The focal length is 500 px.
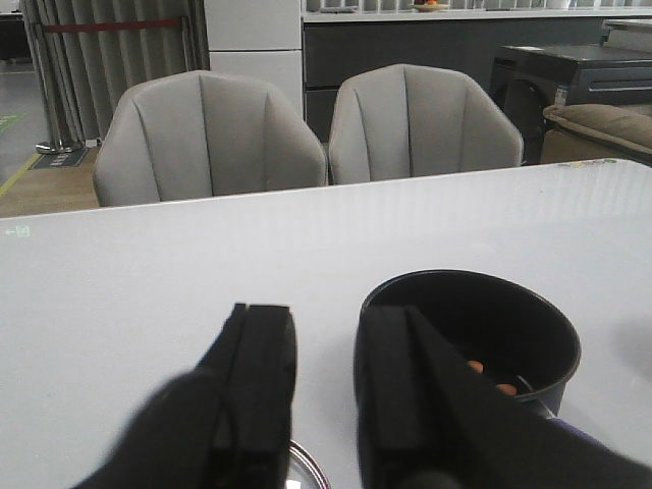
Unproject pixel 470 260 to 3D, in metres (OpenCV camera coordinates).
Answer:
(0.194, 0.052, 0.680)

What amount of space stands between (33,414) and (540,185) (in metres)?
0.84

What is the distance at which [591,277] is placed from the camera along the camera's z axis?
638 mm

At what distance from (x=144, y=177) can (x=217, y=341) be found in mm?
1007

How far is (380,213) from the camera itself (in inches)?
32.36

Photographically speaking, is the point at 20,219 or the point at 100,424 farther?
the point at 20,219

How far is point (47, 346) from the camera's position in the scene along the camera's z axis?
52.2 centimetres

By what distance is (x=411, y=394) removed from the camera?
8.8 centimetres

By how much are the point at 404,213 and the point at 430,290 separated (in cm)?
35.1

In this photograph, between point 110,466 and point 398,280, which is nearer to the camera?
point 110,466

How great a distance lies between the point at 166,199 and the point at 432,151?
2.138ft

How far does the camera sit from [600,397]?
0.45m

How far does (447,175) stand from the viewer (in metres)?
0.98

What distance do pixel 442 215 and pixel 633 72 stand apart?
154.8 centimetres

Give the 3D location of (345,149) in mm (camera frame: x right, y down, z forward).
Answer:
(43, -166, 1139)

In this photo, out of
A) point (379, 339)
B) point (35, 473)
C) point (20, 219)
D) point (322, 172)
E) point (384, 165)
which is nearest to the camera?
point (379, 339)

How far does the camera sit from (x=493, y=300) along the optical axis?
46.6 cm

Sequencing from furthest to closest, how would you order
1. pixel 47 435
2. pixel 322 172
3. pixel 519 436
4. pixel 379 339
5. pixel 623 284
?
pixel 322 172 > pixel 623 284 > pixel 47 435 > pixel 379 339 > pixel 519 436

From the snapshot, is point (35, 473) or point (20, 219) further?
point (20, 219)

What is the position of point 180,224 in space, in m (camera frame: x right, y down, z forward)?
(-0.230, 0.004, 0.787)

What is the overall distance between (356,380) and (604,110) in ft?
6.29

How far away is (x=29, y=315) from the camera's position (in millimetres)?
573

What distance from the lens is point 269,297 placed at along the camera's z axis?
601 mm
